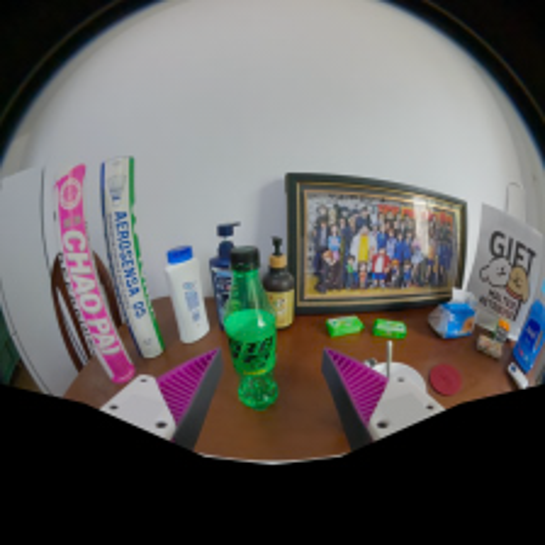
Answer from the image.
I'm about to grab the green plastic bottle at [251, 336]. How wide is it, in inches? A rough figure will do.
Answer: Somewhere near 2 in.
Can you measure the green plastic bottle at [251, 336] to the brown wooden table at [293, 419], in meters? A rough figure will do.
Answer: It's about 0.17 m.
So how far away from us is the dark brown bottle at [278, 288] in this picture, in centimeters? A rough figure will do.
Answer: 44 cm or so.
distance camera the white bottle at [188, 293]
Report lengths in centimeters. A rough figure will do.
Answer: I'd estimate 40 cm.
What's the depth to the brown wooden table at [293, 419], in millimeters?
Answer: Depth: 263 mm.
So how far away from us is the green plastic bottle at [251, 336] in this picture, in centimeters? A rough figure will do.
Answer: About 22 cm from the camera.
